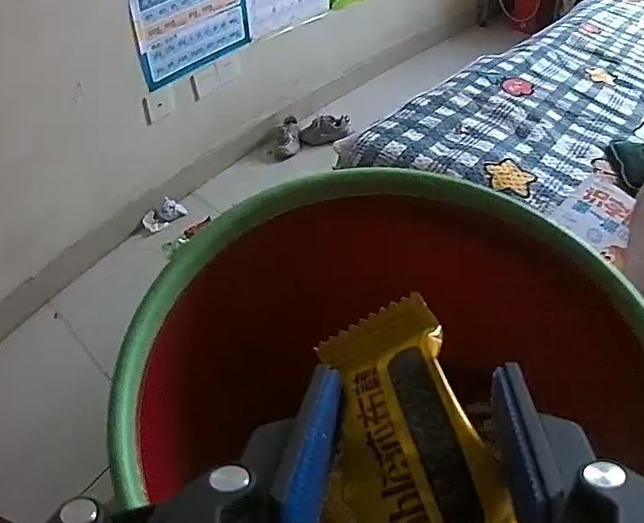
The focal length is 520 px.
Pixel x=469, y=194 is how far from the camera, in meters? 0.255 m
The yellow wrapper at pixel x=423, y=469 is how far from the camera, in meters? 0.095 m
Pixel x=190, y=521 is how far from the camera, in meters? 0.068 m
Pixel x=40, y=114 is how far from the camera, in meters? 1.168 m
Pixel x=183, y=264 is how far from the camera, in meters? 0.233 m
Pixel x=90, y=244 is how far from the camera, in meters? 1.470 m
